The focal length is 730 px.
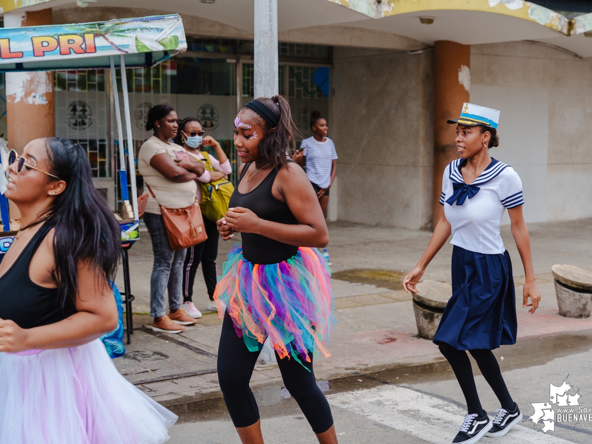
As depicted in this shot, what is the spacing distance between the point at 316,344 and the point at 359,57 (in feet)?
36.5

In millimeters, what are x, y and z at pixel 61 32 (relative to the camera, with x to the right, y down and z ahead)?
(-1677, -1352, 5219)

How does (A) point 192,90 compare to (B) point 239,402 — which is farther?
(A) point 192,90

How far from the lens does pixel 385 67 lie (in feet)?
44.4

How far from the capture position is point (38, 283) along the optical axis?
7.93ft

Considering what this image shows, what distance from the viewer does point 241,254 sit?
3.67 m

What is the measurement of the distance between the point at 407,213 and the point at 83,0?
23.2ft

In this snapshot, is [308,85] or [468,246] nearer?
[468,246]

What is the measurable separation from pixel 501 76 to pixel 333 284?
6.99 meters

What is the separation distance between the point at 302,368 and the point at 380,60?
35.9 feet

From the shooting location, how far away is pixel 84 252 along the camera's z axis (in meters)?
2.44

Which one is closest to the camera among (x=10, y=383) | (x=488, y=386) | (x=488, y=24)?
(x=10, y=383)

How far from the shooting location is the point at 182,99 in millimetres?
12219

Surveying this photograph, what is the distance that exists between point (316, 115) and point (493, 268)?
20.5ft

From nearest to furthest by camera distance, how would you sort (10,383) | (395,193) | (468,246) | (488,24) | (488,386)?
(10,383) < (468,246) < (488,386) < (488,24) < (395,193)

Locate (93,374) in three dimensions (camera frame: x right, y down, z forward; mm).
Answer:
(-705, 530, 2539)

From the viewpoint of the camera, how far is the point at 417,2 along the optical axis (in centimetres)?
1021

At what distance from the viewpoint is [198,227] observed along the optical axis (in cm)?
632

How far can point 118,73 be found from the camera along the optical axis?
1041 centimetres

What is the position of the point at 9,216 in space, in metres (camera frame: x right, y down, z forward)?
(-2.23, -0.05, 5.69)

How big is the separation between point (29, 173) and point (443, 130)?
1061 centimetres

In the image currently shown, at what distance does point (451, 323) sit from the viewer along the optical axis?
13.4ft

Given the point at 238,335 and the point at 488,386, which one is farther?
the point at 488,386
